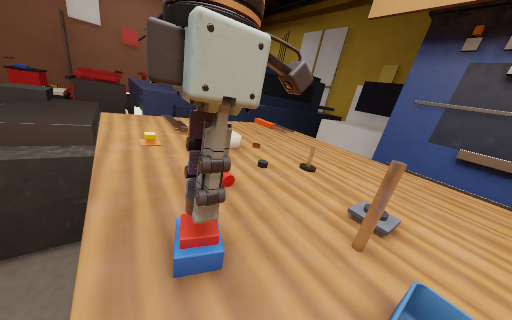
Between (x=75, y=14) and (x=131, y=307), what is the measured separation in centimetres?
645.5

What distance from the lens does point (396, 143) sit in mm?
1259

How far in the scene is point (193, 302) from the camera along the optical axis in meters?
0.168

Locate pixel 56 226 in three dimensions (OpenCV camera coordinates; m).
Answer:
(-1.099, 0.366, 1.007)

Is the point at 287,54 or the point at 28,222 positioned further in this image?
the point at 287,54

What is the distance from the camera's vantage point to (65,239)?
1056 mm

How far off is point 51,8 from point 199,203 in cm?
652.6

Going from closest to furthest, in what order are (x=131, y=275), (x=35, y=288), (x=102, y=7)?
(x=131, y=275), (x=35, y=288), (x=102, y=7)

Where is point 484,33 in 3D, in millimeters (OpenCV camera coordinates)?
(1168, -647, 934)

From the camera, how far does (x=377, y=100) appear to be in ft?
6.956

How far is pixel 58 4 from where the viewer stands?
3898mm

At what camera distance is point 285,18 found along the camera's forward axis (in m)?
5.395

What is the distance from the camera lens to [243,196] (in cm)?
34.8

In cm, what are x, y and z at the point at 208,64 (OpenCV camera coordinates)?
(-2.8, -5.7, 11.0)

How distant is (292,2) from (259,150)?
19.826ft

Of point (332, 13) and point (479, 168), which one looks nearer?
point (479, 168)

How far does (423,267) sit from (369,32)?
485.0cm

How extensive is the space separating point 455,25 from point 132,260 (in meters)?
1.705

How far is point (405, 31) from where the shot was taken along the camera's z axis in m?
3.254

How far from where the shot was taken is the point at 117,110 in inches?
113.56

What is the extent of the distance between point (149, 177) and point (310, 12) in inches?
238.07

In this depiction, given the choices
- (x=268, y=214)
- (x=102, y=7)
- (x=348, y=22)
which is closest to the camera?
(x=268, y=214)

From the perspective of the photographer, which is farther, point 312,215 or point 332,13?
point 332,13
